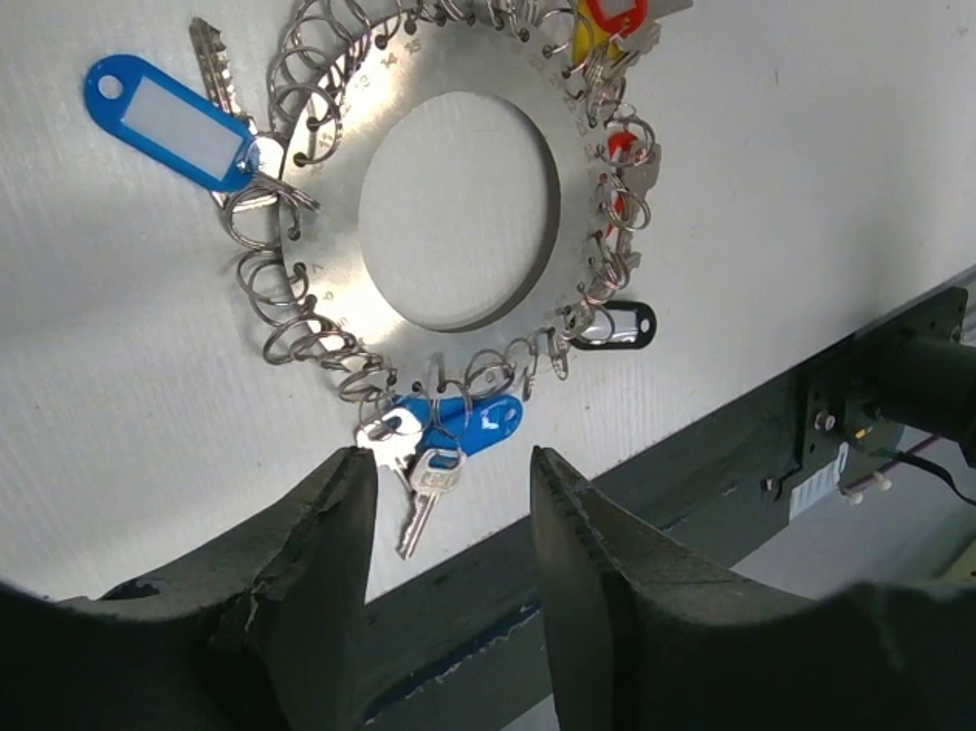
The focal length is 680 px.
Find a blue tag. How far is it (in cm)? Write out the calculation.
Pixel: (155, 115)
Endpoints: (152, 155), (191, 90)
Span in pixels = √((191 - 152)² + (155 - 90)²) = 76 px
Real span ≈ 2.2 cm
Depth = focal length × real span / span in pixels = 680 × 2.2 / 76 = 19.7 cm
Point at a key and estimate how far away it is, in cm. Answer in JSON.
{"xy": [433, 479], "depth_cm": 27.9}
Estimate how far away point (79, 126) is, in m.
0.180
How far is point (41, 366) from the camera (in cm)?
19.2
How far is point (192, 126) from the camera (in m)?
0.193
